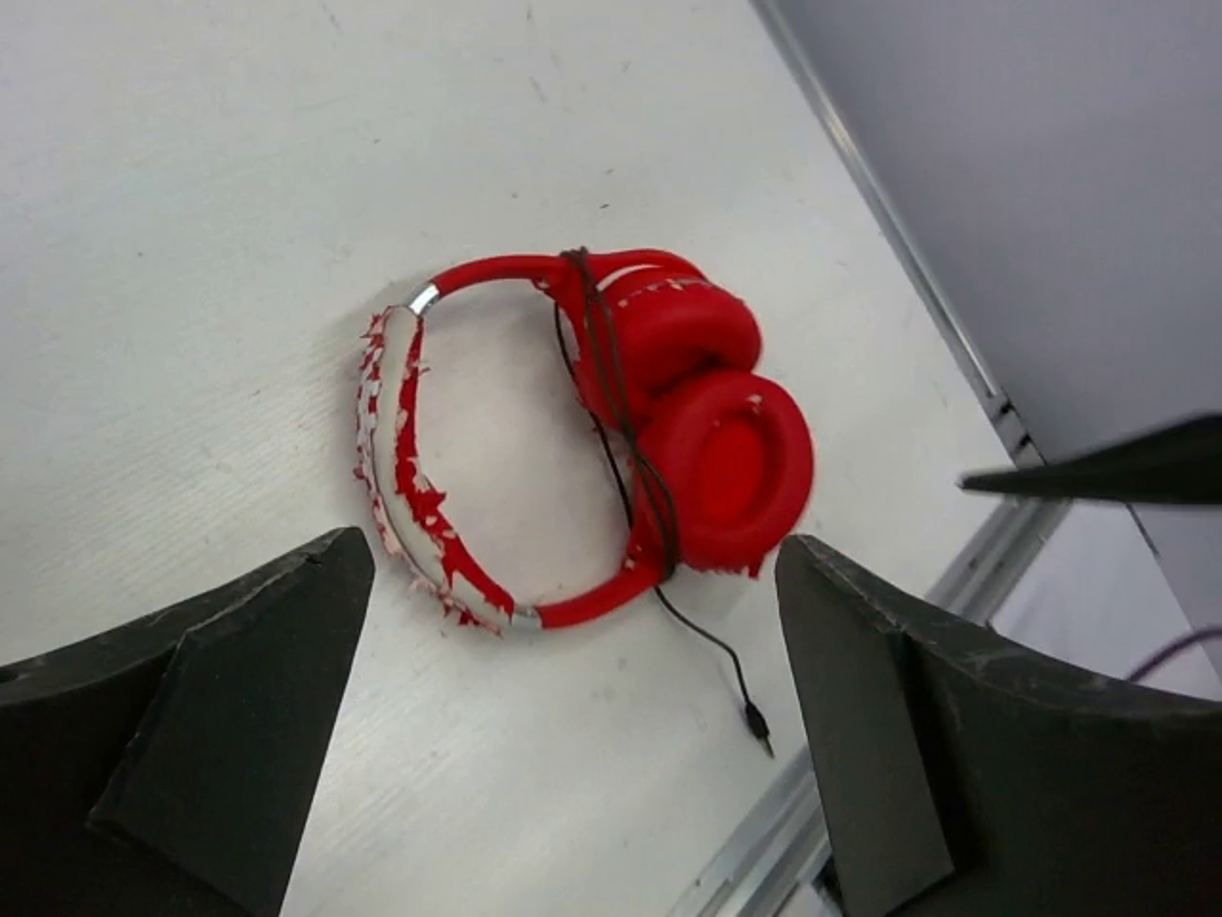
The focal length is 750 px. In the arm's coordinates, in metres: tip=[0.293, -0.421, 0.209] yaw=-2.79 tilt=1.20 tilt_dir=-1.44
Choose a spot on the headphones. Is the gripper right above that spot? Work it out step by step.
Headphones: at (715, 434)
Where the gripper would land: (363, 604)
Error right in the picture ≈ 0.136 m
Error up in the picture ≈ 0.078 m
Picture right, in the arm's axes = (cos(yaw), sin(yaw)) = (cos(-2.79), sin(-2.79)) = (-0.939, -0.344)
Picture up, in the arm's axes = (-sin(yaw), cos(yaw)) = (0.344, -0.939)
Move = error right × picture right + error up × picture up = 0.136 × (-0.939, -0.344) + 0.078 × (0.344, -0.939) = (-0.101, -0.120) m
Target = tip + move = (0.293, -0.421) + (-0.101, -0.120) = (0.192, -0.541) m
Length of the move = √((-0.101)² + (-0.120)²) = 0.157 m
Lined up (within 0.02 m)? 0.157 ≥ 0.02, so no
